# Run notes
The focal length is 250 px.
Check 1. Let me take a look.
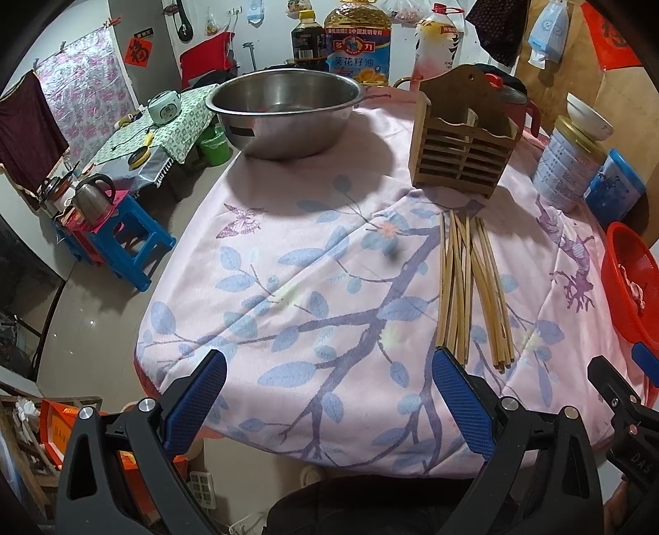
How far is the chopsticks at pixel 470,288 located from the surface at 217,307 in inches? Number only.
11.5
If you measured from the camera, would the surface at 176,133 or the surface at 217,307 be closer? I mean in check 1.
surface at 217,307
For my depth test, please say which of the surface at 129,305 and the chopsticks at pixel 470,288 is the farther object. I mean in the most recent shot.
surface at 129,305
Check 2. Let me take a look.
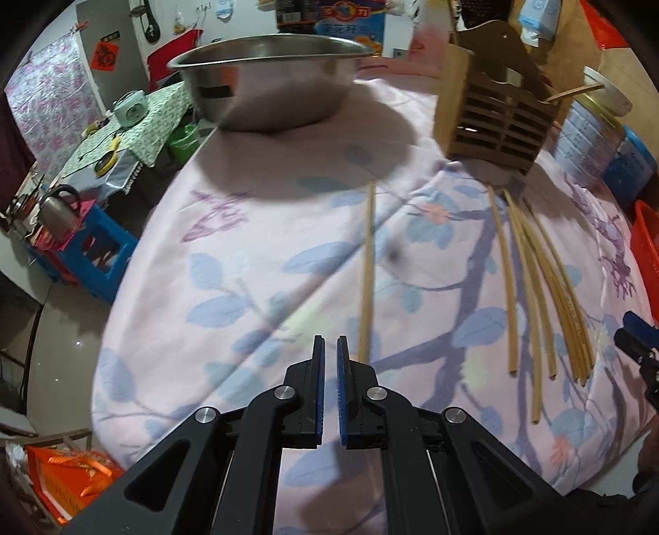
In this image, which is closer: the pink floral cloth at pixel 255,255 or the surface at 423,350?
surface at 423,350
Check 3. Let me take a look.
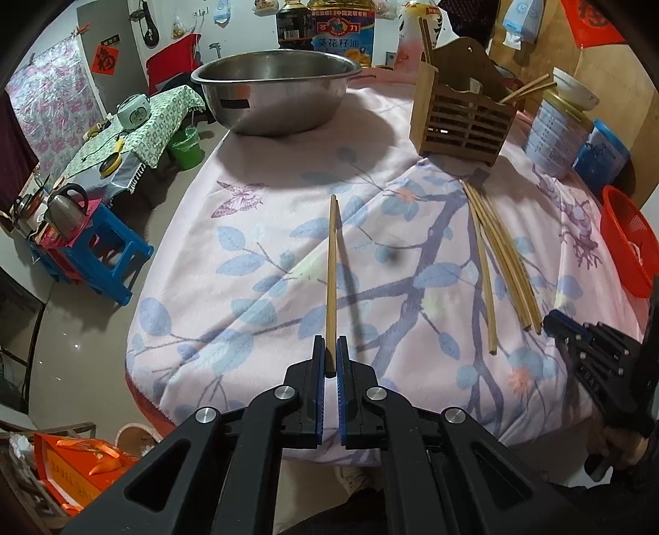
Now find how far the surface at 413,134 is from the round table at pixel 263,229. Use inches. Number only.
10.9
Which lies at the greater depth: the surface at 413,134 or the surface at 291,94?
surface at 413,134
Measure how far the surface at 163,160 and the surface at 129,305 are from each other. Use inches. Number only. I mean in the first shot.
33.7
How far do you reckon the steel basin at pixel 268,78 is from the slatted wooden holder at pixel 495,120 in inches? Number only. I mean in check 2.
9.7
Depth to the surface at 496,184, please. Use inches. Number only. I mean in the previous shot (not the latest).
9.4
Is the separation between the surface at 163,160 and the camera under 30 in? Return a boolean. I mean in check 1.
False
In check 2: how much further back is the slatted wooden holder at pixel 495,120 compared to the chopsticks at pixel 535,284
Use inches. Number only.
1.0
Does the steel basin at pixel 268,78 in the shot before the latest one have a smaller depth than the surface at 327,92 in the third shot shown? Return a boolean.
True
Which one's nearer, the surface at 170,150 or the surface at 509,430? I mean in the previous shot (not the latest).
surface at 509,430
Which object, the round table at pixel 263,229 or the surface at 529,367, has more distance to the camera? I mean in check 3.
round table at pixel 263,229
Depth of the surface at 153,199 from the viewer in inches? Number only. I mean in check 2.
51.6
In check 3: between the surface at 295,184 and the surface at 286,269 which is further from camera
surface at 295,184
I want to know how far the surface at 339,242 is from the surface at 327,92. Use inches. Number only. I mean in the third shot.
8.9
